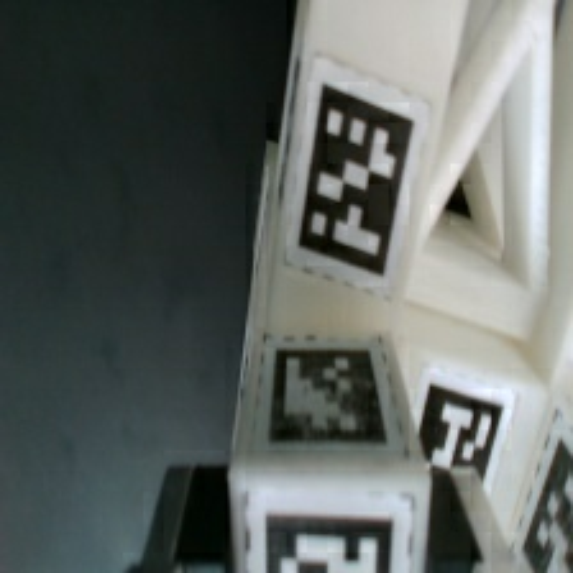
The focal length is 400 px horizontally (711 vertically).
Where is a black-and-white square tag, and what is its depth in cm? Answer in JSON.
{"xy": [359, 152], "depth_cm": 9.8}
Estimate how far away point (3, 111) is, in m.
0.173
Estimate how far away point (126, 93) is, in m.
0.175
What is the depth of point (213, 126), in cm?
18.1
